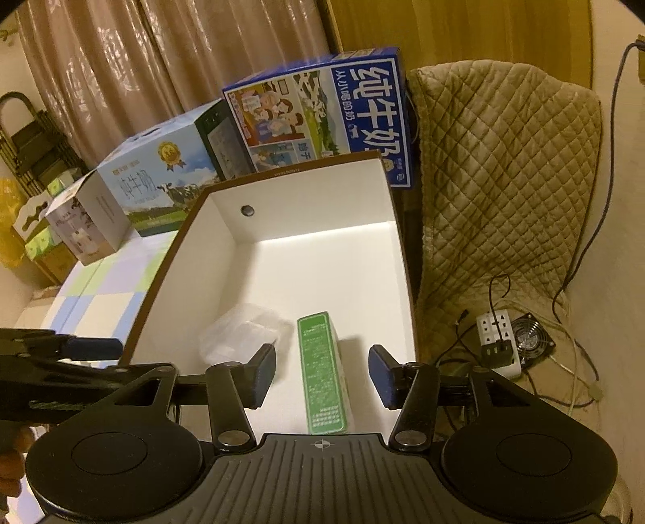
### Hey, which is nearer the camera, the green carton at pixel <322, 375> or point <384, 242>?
The green carton at pixel <322, 375>

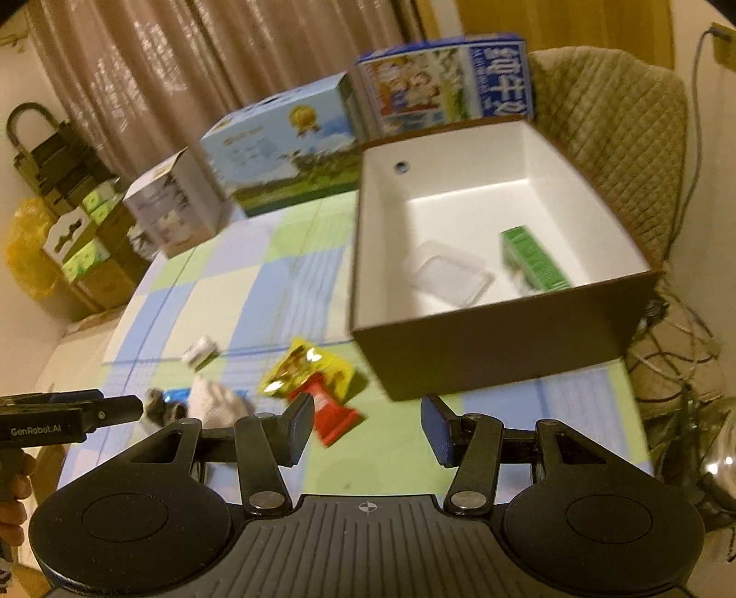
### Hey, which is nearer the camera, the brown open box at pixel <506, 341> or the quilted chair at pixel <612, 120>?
The brown open box

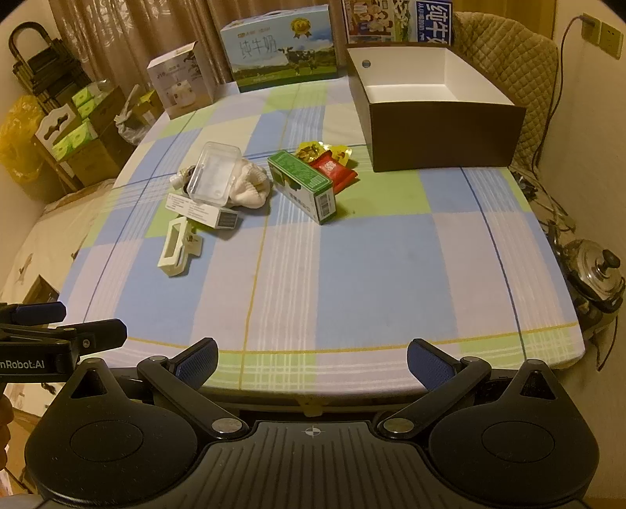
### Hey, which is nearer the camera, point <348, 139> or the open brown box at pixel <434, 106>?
The open brown box at pixel <434, 106>

